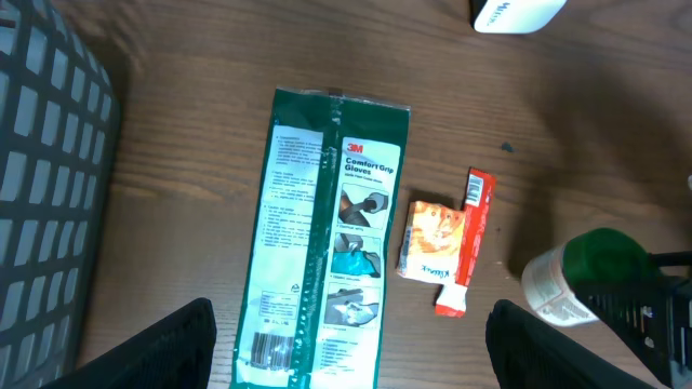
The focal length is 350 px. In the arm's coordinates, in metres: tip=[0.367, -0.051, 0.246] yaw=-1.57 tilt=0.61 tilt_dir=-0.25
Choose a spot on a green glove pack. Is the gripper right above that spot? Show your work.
Green glove pack: pixel (325, 238)
Where the gripper would land: (302, 264)
Error right in the image ≈ 0.021 m
Error up in the image ≈ 0.025 m
Image right, in the arm's axes = (cos(yaw), sin(yaw)) = (cos(-1.57), sin(-1.57)) = (0.001, -1.000)
Image up, in the arm's axes = (-sin(yaw), cos(yaw)) = (1.000, 0.001)
Move = error right · image right + error up · image up = 0.021 · (0.001, -1.000) + 0.025 · (1.000, 0.001) = (0.025, -0.021) m
Target = tip + move = (0.367, -0.051) + (0.025, -0.021) = (0.392, -0.072) m
Distance to move = √(0.025² + (-0.021)²) = 0.033 m
Lined up (within 0.02 m)? 0.033 ≥ 0.02, so no
